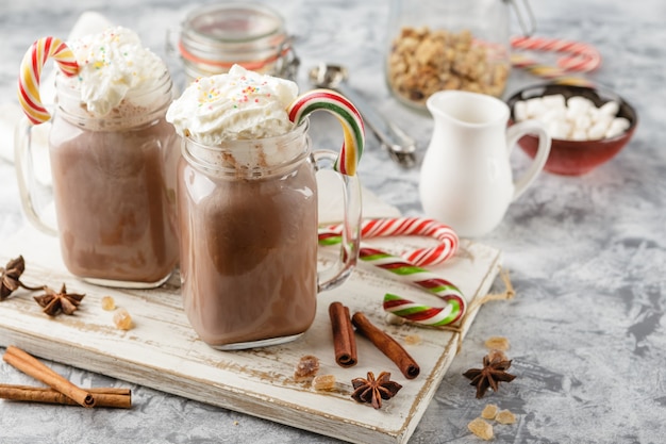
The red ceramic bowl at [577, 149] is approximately 9.3 centimetres in width.
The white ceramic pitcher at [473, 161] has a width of 10.3 centimetres.
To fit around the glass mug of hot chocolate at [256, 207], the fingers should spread 10.7 centimetres.
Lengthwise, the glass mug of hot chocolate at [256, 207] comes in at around 16.2 centimetres.
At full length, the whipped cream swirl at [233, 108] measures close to 7.6 centimetres.
